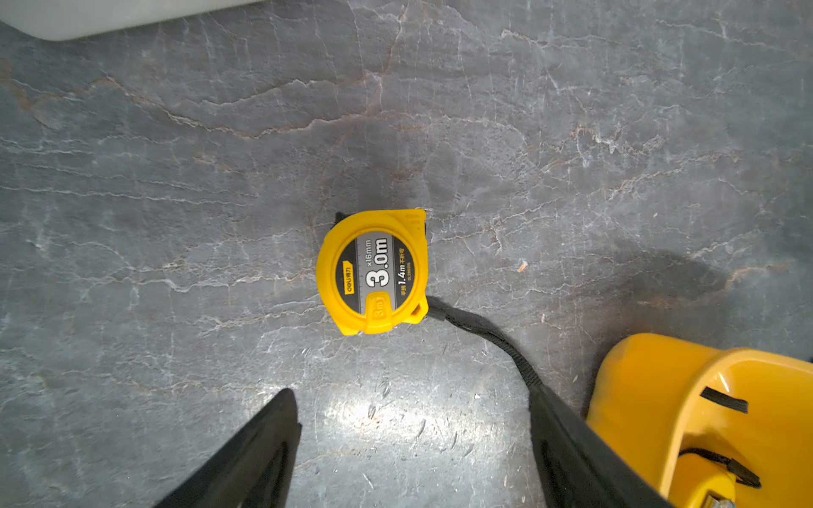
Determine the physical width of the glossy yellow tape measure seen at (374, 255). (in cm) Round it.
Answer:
6
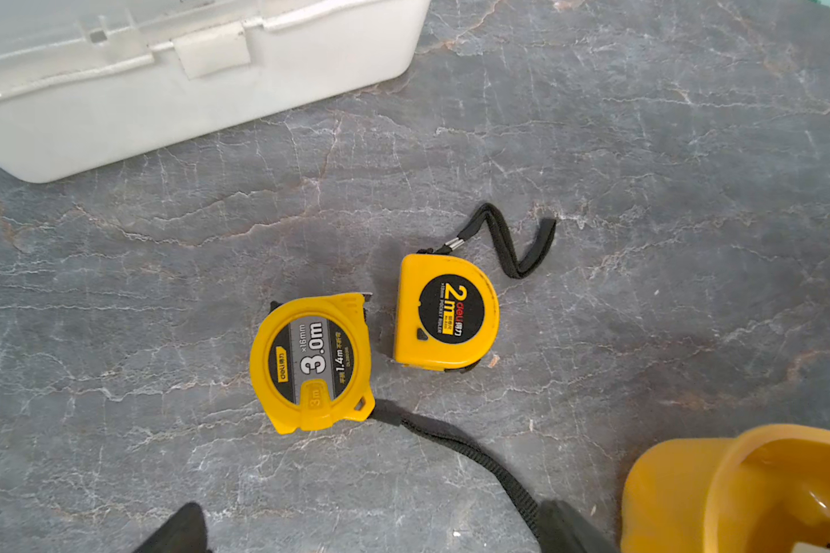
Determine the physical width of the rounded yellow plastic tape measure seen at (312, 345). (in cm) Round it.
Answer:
6
